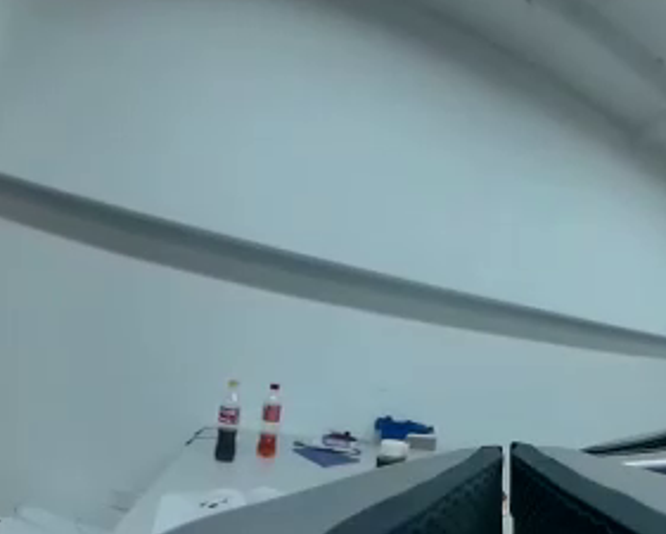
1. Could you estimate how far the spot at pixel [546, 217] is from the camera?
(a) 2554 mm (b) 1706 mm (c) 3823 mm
b
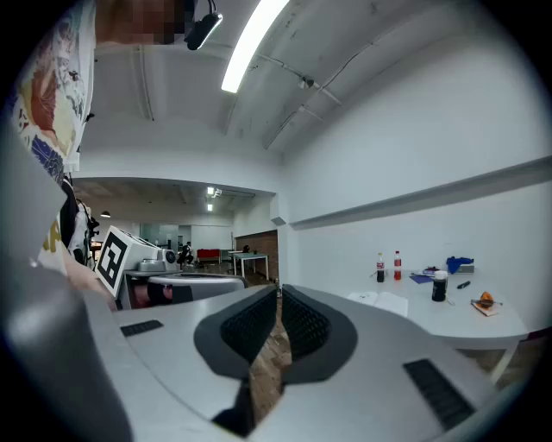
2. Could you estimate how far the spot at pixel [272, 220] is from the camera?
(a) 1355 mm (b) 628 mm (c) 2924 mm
c
